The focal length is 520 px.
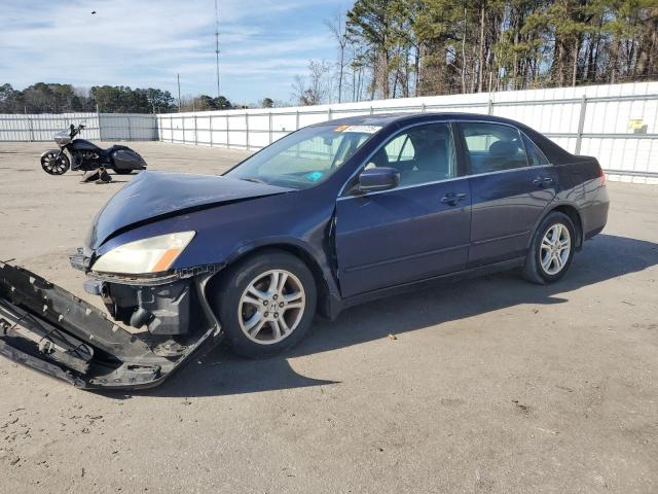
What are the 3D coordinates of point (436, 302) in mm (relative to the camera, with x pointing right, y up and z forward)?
(972, -497, 4664)

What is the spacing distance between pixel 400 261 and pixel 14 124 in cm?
5068

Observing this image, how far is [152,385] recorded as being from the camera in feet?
9.43

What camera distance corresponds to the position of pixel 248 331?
132 inches

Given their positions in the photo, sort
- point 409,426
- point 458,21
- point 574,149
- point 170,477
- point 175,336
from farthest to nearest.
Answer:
1. point 458,21
2. point 574,149
3. point 175,336
4. point 409,426
5. point 170,477

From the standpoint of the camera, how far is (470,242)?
4.32 m

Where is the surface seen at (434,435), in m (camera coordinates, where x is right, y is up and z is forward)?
(0.54, -0.97, 2.66)

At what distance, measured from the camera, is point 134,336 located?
321 centimetres

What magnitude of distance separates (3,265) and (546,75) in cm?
3074

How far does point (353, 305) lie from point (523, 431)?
148cm

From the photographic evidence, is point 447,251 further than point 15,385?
Yes

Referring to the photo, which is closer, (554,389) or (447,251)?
(554,389)

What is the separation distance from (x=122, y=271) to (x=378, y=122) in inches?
90.2

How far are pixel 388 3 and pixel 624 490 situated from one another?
4291 cm

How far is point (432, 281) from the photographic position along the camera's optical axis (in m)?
4.18

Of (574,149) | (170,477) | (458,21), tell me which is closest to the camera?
(170,477)

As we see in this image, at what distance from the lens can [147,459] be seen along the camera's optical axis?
8.01 feet

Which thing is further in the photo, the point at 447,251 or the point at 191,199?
the point at 447,251

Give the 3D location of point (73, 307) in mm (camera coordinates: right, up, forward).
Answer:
(-1559, -367, 3146)

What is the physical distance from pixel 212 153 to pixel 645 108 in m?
21.5

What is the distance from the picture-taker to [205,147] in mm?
37094

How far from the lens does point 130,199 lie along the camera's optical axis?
12.2 ft

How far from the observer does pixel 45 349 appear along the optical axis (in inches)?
113
